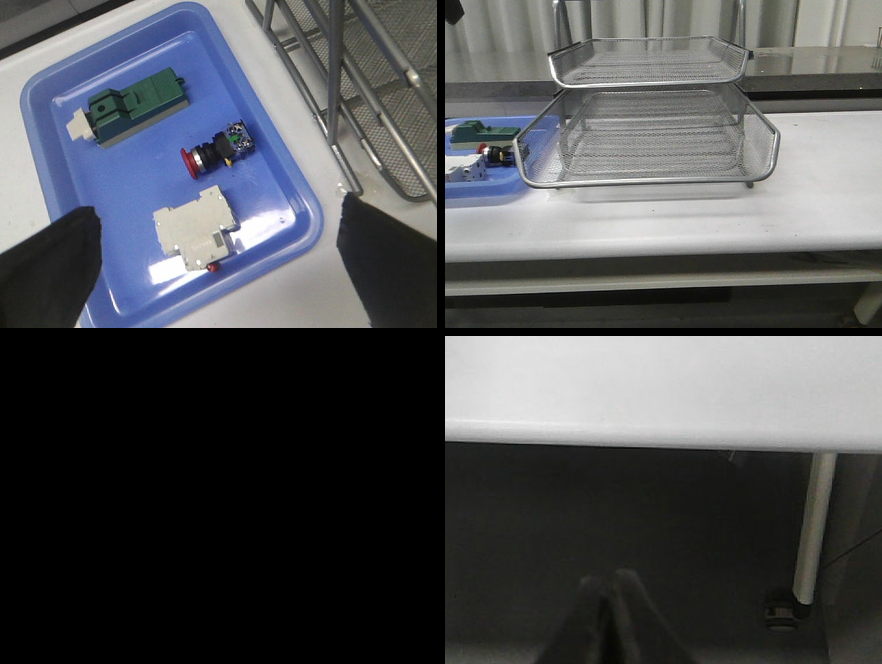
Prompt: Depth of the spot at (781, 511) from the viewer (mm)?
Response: 1233

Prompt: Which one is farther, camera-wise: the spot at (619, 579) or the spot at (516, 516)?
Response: spot at (516, 516)

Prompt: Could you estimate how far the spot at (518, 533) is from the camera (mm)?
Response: 1136

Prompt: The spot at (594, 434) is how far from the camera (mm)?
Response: 406

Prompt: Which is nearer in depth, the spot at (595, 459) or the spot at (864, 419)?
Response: spot at (864, 419)

